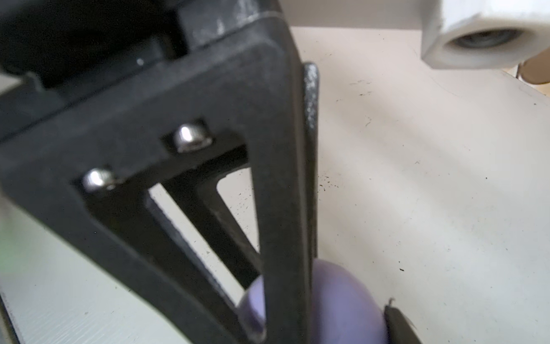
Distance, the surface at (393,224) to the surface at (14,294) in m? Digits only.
0.346
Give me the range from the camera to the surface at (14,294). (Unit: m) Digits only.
0.251
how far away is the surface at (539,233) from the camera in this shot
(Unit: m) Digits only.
0.302
